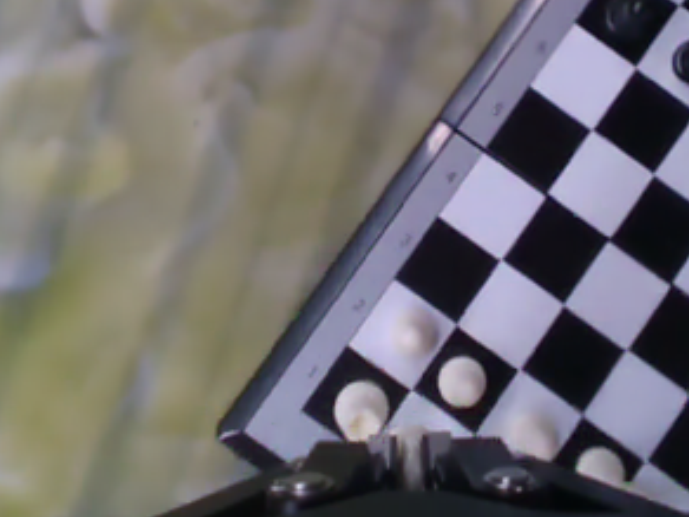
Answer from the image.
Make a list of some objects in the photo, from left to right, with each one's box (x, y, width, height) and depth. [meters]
1. white chess piece: [335, 380, 54, 61], 0.300 m
2. white chess piece: [392, 307, 47, 52], 0.304 m
3. white chess piece: [439, 356, 47, 52], 0.302 m
4. white chess piece: [503, 413, 56, 47], 0.305 m
5. white chess piece: [576, 446, 52, 40], 0.305 m

